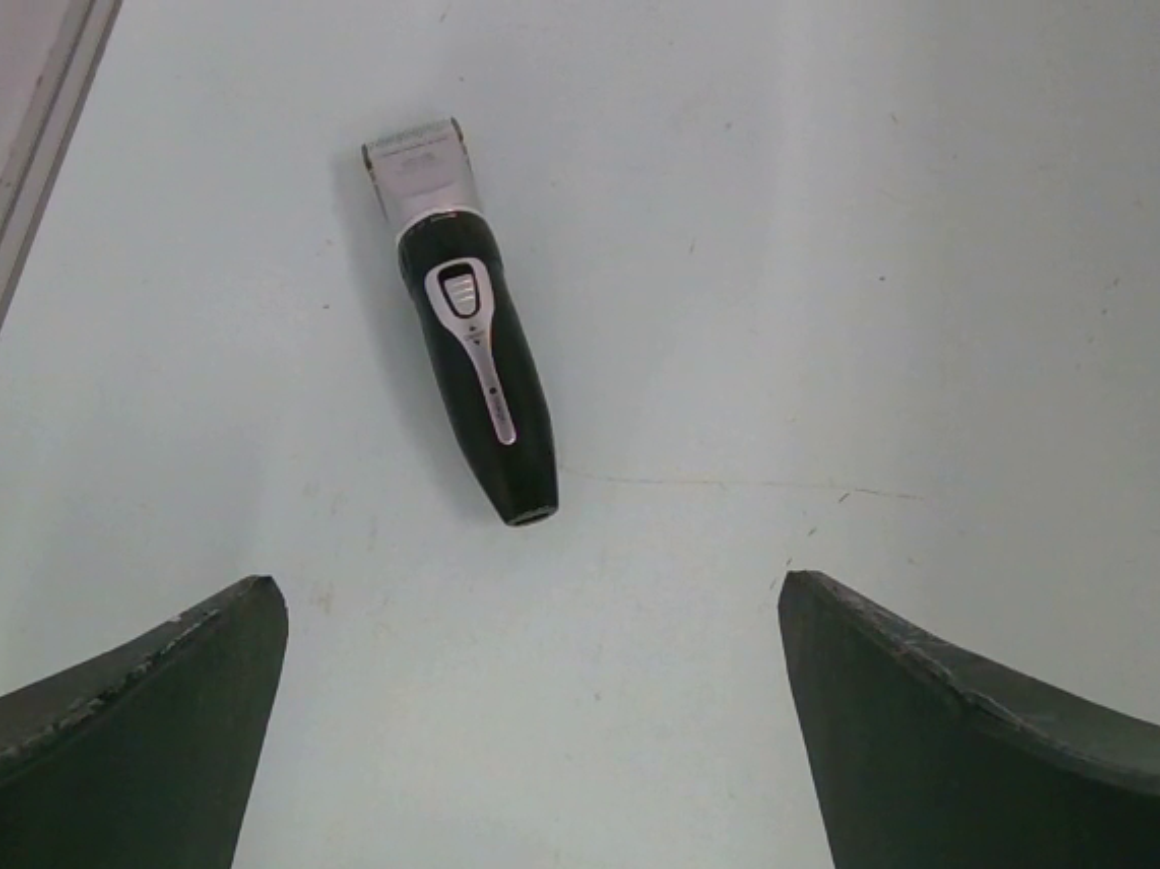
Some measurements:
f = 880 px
A grasp on the clipper located at (x=415, y=161) requires a jaw opening of about 3.6 centimetres.
The clipper located at (x=415, y=161) is at a depth of 36.5 centimetres.
